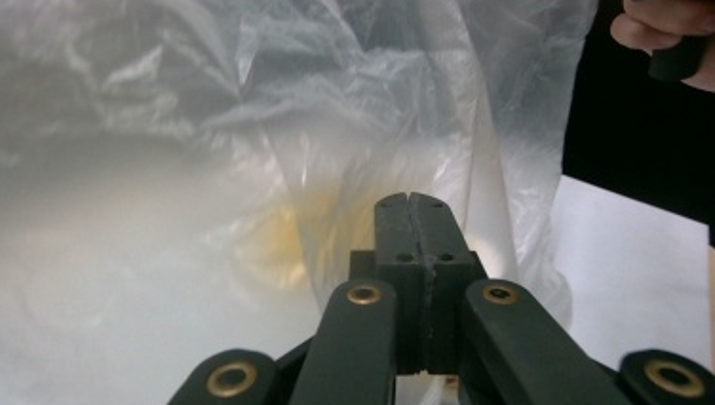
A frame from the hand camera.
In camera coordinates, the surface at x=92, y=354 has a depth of 11.4 in.
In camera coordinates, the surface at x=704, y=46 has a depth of 8.3 in.
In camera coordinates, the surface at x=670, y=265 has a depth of 15.7 in.
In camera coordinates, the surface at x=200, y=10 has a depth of 8.0 in.
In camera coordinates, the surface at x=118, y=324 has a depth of 12.1 in.
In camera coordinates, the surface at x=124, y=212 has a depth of 8.7 in.
